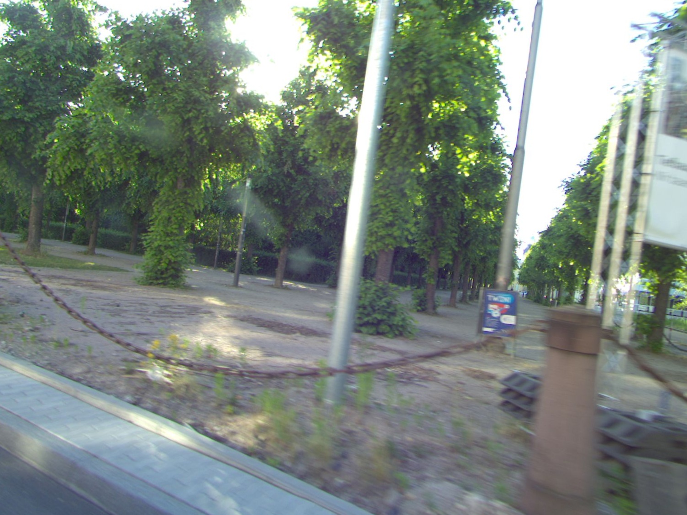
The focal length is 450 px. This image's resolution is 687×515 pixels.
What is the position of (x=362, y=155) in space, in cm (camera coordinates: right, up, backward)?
(15, 80, -369)

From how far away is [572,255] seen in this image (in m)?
20.5

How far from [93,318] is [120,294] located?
3293 millimetres

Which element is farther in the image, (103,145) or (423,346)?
(103,145)

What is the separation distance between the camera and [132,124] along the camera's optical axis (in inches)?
513

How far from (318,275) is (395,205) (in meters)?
24.7

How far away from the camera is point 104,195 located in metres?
25.1

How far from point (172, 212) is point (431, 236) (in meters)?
8.70

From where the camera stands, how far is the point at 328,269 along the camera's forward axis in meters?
35.7

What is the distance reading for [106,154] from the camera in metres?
12.0

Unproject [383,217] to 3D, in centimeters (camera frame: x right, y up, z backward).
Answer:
(86, 84, -970)

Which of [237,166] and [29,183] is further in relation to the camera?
[29,183]

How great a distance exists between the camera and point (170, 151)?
40.9 feet

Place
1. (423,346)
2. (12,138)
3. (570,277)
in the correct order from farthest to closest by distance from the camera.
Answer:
(570,277) > (12,138) > (423,346)

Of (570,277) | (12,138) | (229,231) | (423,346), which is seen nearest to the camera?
(423,346)

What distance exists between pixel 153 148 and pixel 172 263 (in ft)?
10.3

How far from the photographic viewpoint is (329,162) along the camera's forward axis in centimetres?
1194

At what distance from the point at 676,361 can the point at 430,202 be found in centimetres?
957

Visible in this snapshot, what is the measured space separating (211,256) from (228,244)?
2.95 meters

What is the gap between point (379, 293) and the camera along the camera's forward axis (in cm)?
966

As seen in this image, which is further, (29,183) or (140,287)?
(29,183)

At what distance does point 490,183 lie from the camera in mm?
14311

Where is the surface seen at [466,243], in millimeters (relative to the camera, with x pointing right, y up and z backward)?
(6193, 671, -22551)
